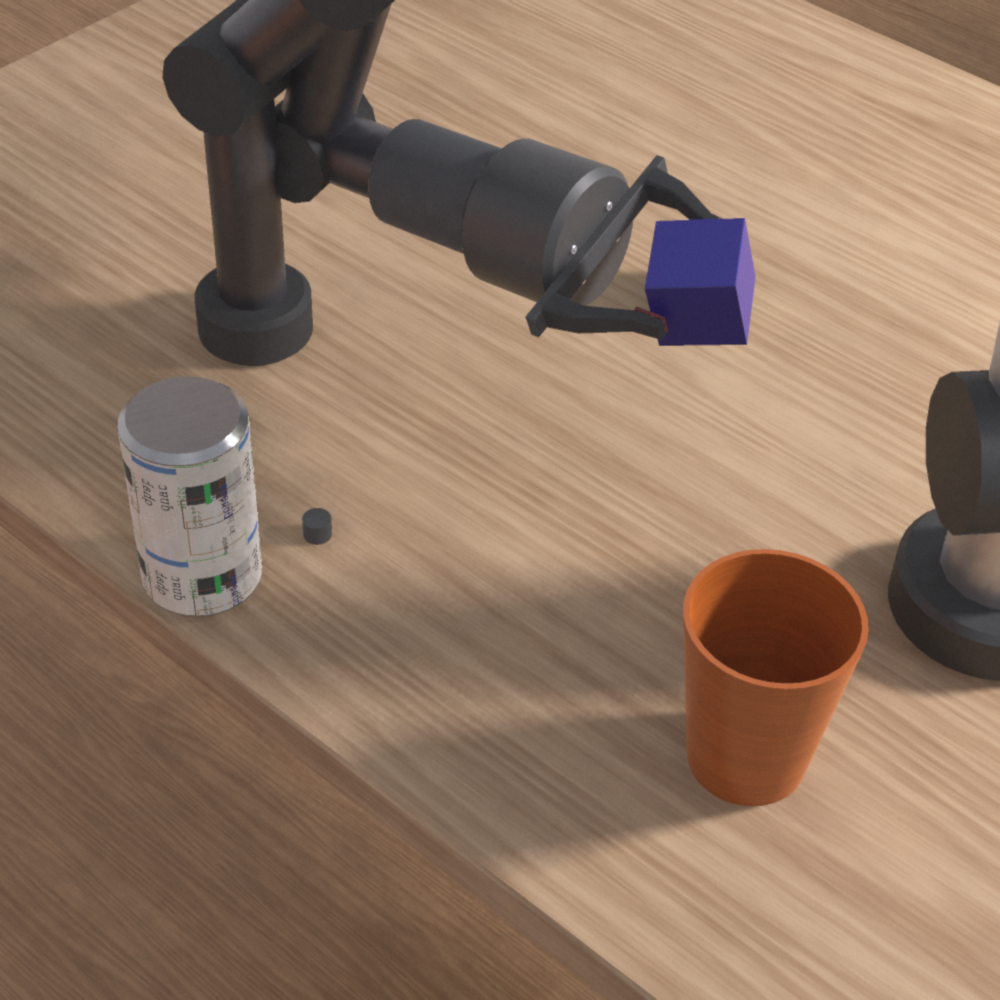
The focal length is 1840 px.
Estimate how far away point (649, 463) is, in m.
1.09
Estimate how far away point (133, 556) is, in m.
1.03
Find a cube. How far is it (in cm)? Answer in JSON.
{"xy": [701, 281], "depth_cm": 92.9}
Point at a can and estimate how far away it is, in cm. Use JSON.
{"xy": [192, 494], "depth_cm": 92.9}
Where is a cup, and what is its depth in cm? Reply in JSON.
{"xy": [768, 641], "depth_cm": 92.9}
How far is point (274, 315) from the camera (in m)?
1.13
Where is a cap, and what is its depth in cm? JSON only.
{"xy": [317, 526], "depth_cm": 103.1}
